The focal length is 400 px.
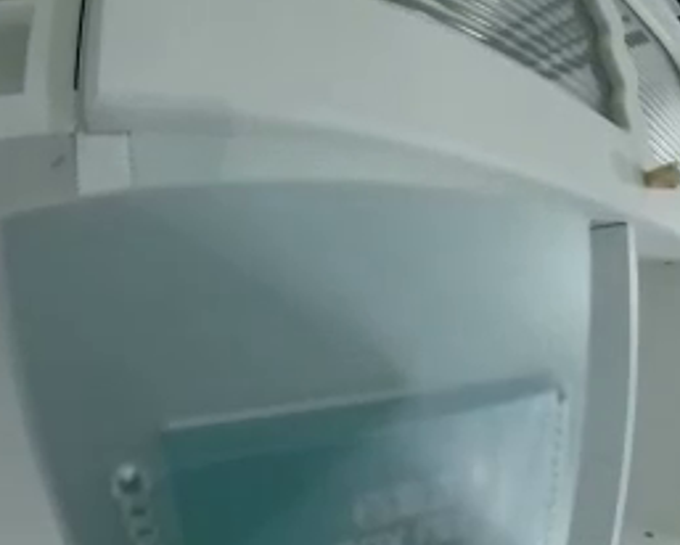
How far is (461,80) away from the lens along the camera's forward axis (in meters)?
0.163

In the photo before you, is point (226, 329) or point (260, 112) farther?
point (260, 112)

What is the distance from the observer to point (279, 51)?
12.3 cm

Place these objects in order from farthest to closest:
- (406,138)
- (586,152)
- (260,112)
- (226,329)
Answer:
1. (586,152)
2. (406,138)
3. (260,112)
4. (226,329)

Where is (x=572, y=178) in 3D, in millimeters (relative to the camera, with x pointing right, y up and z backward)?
(118, 55, -200)

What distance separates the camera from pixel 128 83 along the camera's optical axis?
10.0 centimetres

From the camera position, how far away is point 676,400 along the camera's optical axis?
17.12 inches

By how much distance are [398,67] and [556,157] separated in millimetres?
98

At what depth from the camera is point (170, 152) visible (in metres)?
0.121

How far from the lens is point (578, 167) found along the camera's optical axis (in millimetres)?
204

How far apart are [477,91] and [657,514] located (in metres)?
0.620

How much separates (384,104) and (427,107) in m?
0.019

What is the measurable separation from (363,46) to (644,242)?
1.095ft

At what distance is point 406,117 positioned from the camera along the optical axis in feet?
0.473

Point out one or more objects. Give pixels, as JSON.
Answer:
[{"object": "box", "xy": [340, 535]}]

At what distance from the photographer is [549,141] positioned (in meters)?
0.191

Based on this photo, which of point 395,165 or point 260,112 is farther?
point 395,165

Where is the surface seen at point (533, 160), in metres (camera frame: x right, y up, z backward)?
(0.087, 0.055, -0.182)
